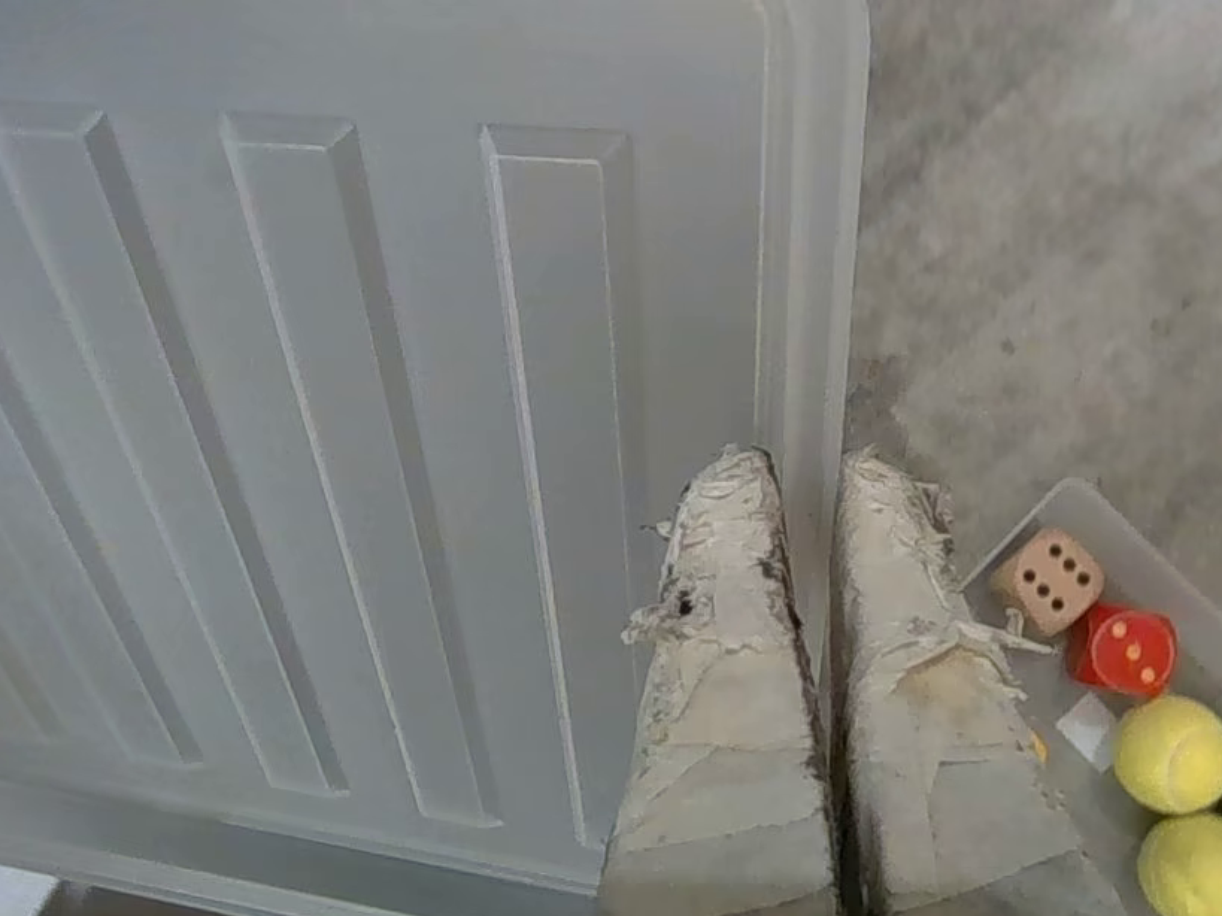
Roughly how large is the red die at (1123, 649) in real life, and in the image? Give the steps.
Real span: about 5.6 cm
Edges: (1070, 639), (1175, 660)
Apparent span = sqrt((1175 - 1070)^2 + (660 - 639)^2) = 107 px
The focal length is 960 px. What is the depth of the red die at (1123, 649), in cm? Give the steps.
Depth = focal length * real span / apparent span = 960 * 5.6 / 107 = 50.2 cm
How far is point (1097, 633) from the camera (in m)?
0.531
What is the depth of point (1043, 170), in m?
0.611
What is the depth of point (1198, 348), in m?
0.592
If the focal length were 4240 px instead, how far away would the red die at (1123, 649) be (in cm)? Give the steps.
Depth = focal length * real span / apparent span = 4240 * 5.6 / 107 = 221.9 cm
